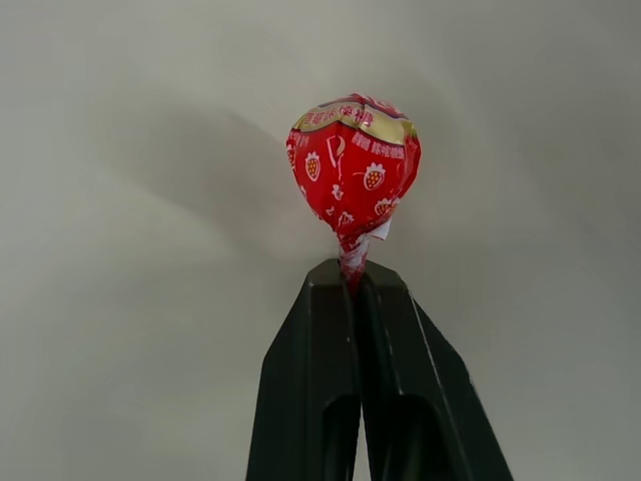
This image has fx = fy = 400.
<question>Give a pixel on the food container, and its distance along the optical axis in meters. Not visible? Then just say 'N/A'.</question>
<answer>N/A</answer>
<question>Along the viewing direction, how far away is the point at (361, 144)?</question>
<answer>0.075 m</answer>
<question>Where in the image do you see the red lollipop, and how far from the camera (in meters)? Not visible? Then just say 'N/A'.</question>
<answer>(353, 161), 0.076 m</answer>
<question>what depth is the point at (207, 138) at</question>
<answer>0.101 m</answer>
